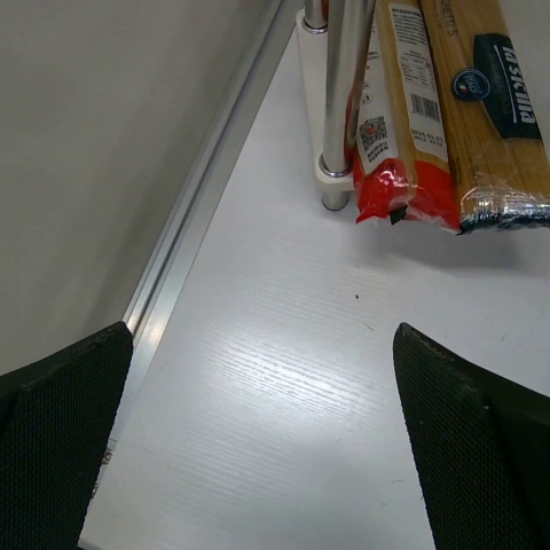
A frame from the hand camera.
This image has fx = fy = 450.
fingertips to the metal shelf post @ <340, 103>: 20.2 cm
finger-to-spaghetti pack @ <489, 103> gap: 30.0 cm
